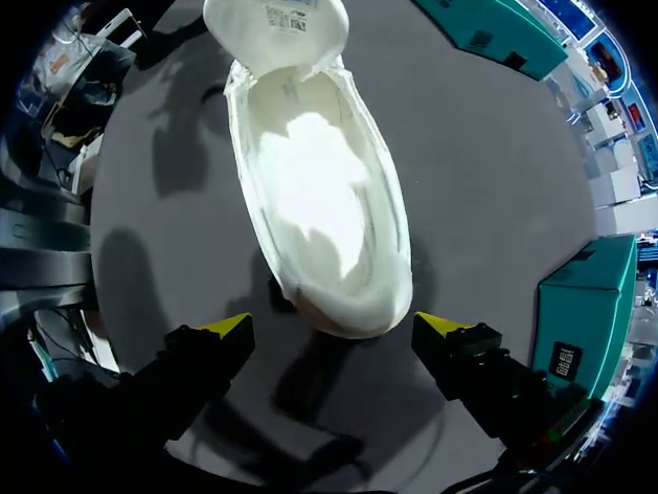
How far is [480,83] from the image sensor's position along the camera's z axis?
8.24 inches

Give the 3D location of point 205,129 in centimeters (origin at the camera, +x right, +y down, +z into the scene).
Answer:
(-13.6, -12.7, 19.1)

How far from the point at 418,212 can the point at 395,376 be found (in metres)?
0.164

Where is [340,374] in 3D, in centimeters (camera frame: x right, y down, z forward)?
(1.0, 12.2, 18.8)

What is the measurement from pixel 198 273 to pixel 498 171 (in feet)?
1.160

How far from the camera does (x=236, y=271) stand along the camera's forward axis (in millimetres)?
187

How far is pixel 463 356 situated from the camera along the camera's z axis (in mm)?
62

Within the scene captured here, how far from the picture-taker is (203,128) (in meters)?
0.191

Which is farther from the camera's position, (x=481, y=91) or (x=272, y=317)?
(x=481, y=91)

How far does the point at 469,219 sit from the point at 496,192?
61 millimetres

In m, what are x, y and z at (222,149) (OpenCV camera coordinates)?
(-0.109, -0.098, 0.191)

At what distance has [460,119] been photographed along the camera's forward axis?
0.203 m

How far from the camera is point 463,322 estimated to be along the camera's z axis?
7.61 inches

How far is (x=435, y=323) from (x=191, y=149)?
26.1cm

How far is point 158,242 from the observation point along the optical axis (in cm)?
18.4

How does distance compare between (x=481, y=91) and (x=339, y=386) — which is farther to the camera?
(x=481, y=91)

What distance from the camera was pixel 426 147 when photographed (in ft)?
0.654

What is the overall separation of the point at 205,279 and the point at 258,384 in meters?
0.116

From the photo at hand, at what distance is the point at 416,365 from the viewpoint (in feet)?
0.625

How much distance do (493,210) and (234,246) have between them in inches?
10.79

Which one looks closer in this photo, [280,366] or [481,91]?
[280,366]
